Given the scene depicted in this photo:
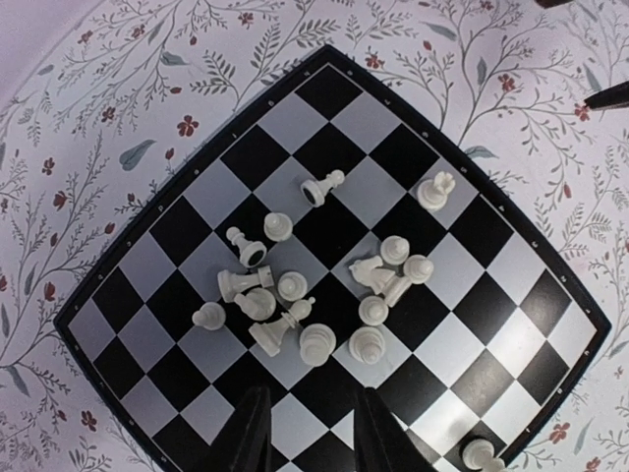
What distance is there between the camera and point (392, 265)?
178mm

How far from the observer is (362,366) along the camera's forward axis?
6.71 inches

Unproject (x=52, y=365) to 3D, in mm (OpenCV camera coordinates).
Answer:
(-207, 107, 198)

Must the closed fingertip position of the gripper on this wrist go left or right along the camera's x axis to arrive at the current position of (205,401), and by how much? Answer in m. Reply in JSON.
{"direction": "left", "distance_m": 0.062}

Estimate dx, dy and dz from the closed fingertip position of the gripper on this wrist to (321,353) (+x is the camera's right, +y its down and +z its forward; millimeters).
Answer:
(5, 13, 75)

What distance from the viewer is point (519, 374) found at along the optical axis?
16.2 cm

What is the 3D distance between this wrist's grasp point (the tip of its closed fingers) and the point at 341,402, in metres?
0.086

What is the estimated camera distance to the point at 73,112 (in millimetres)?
234

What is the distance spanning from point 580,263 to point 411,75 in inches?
7.20

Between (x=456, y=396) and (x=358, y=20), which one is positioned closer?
(x=456, y=396)

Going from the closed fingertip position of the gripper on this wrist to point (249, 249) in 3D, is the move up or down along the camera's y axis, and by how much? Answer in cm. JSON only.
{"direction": "up", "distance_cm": 4.3}

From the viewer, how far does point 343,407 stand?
16.7 cm

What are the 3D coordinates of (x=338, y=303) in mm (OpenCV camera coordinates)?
(14, 39, 177)

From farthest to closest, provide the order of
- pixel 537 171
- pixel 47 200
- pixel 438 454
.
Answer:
pixel 47 200 → pixel 537 171 → pixel 438 454

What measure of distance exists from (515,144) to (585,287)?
11.1 cm

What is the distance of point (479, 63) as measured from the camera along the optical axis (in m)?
0.216

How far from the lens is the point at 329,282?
17.9 cm

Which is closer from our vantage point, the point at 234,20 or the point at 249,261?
the point at 249,261

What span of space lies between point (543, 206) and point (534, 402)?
0.131m

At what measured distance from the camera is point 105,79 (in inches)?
9.34

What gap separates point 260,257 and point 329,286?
40mm

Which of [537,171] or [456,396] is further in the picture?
[537,171]

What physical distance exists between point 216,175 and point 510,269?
0.184 m

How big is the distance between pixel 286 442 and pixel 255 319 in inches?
2.98

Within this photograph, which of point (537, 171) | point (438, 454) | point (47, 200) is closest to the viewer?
point (438, 454)

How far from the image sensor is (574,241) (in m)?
0.188

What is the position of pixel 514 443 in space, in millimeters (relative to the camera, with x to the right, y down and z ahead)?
(126, 132, 154)
